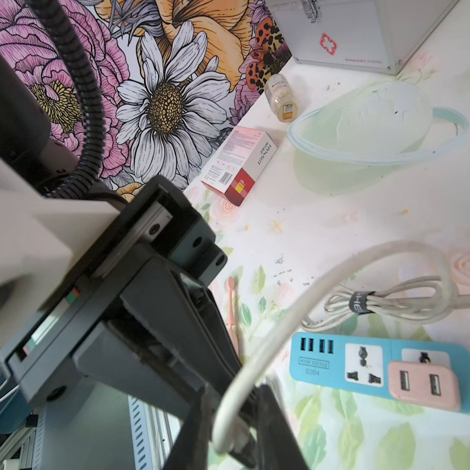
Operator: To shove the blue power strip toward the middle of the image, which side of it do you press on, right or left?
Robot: Right
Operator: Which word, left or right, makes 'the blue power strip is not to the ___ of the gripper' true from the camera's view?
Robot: Left
